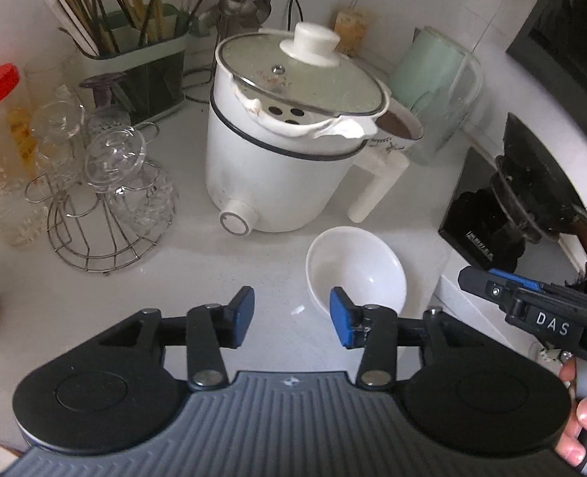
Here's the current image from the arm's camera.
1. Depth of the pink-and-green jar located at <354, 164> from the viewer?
I don't see the pink-and-green jar anywhere in the frame.
2. Point to a white countertop, then give the depth in millimeters.
<148, 293>, 268 mm
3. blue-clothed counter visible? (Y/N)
N
